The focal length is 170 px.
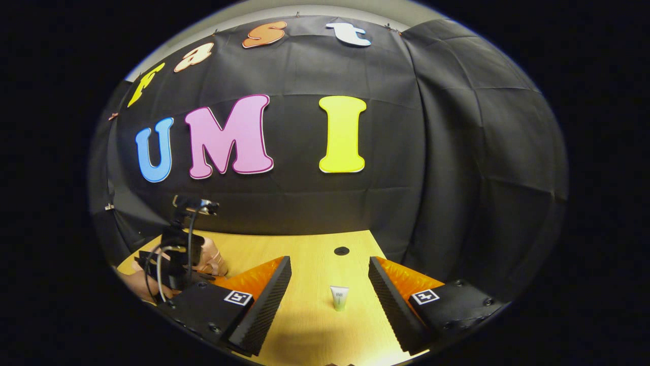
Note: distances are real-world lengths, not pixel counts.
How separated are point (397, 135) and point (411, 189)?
0.879ft

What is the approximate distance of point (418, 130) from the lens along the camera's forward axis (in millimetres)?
588

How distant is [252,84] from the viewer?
0.431 metres

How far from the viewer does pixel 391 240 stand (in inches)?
28.20

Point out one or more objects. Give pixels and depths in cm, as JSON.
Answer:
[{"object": "small tube", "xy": [338, 297], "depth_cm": 24.7}]

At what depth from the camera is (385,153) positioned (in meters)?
0.587

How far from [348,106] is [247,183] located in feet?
1.570

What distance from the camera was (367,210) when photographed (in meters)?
0.650

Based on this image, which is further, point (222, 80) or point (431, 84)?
point (431, 84)

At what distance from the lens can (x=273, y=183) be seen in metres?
0.553

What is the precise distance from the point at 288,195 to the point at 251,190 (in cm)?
14.0

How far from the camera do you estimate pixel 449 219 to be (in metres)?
0.522

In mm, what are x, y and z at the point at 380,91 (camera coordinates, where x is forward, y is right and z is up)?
(524, 219, 435)

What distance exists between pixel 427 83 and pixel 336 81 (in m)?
0.465

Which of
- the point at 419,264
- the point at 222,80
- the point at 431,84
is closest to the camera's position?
the point at 222,80

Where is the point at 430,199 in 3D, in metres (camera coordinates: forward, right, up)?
(0.614, 0.461, -0.062)

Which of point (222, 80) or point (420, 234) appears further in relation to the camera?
point (420, 234)

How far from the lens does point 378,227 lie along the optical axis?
687mm
